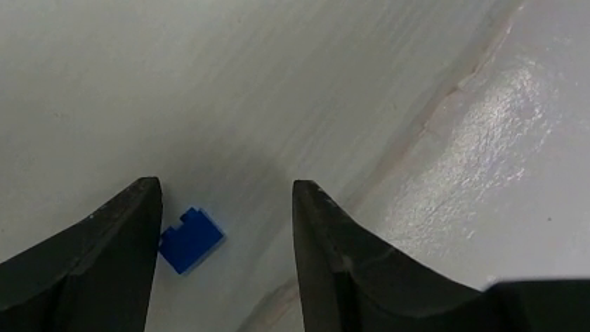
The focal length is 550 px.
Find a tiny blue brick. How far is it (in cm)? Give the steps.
Location: (191, 239)
Edge pixels: (166, 261), (212, 220)
Span in the image = √((212 − 166)² + (261 − 220)²) = 62 px
True span ≈ 1.7 cm
Depth = focal length × true span ÷ span in the image = 550 × 1.7 ÷ 62 = 15.1 cm
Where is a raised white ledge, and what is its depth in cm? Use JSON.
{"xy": [562, 96], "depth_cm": 15.9}
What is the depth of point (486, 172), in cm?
15.7
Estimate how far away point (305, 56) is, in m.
0.158
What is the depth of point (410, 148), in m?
0.157
